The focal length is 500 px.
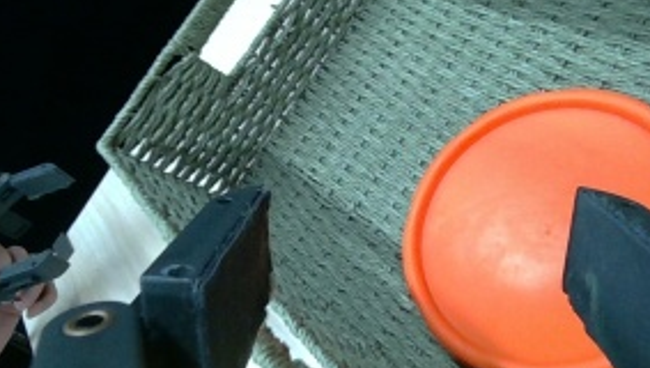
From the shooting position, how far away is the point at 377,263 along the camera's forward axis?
0.309 m

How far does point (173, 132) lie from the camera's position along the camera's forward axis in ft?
1.198

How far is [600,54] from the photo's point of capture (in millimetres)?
268

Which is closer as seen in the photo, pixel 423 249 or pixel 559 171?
pixel 559 171

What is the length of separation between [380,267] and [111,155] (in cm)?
18.7

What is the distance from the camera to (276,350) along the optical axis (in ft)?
0.651

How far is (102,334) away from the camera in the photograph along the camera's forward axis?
0.066m

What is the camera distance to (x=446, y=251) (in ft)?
0.851

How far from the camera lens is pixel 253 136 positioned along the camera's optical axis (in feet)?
1.329

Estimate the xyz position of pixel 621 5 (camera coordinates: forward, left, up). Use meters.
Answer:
(0.269, -0.169, 0.102)

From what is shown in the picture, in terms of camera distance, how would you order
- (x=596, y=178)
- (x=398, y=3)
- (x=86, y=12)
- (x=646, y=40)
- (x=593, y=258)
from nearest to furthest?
(x=593, y=258) → (x=596, y=178) → (x=646, y=40) → (x=398, y=3) → (x=86, y=12)

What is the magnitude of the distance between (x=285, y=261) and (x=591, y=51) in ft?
0.781

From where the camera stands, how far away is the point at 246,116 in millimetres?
393

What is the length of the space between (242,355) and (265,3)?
1.622 feet

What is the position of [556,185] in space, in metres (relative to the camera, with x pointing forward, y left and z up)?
(0.239, -0.116, -0.001)

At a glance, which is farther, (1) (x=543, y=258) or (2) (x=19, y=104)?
(2) (x=19, y=104)

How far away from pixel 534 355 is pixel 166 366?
0.622 ft

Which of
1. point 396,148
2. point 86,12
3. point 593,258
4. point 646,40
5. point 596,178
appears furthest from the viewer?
point 86,12

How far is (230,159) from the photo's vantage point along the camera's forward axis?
15.80 inches

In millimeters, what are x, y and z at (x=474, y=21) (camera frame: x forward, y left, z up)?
(333, -102, 111)

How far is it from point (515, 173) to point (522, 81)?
72mm

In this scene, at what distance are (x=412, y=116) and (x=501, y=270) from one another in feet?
0.440

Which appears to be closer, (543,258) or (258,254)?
(258,254)
